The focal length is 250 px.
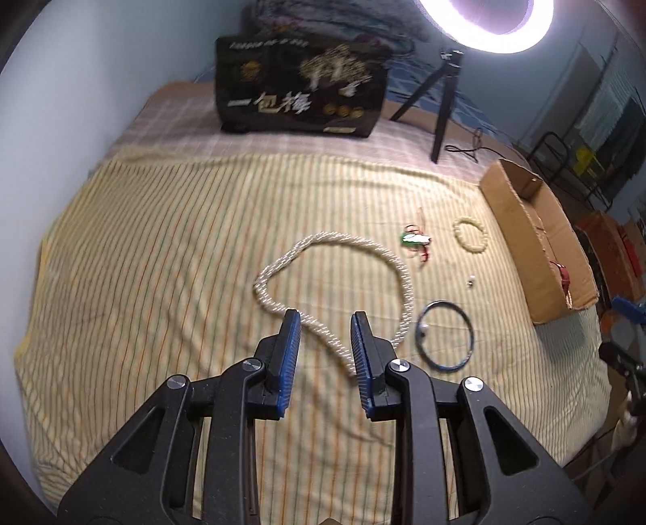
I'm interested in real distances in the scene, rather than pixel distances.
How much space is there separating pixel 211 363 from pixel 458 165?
1.527 feet

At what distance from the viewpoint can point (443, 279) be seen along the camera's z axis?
24.2 centimetres

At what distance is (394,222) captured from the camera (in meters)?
0.272

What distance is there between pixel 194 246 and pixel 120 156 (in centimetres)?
21.3

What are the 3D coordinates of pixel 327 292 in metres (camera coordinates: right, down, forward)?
(0.003, 0.032, 0.214)

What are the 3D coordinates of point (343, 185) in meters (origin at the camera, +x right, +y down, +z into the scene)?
(0.023, -0.082, 0.284)

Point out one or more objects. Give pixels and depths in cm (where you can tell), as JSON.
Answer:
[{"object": "yellow striped sheet", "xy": [169, 250], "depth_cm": 20.2}, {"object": "white rope necklace", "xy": [334, 242]}]

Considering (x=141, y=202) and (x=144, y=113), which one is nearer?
(x=141, y=202)

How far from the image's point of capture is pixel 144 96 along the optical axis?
314mm

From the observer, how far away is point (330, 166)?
29.8 cm

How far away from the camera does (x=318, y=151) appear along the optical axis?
316mm

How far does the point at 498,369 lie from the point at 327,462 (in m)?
0.196

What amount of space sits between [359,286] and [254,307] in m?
0.095

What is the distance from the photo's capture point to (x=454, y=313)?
224mm

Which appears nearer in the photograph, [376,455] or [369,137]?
[376,455]

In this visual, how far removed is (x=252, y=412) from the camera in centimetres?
6.1

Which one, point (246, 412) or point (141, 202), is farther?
point (141, 202)

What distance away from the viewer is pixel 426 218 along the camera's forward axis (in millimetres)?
285
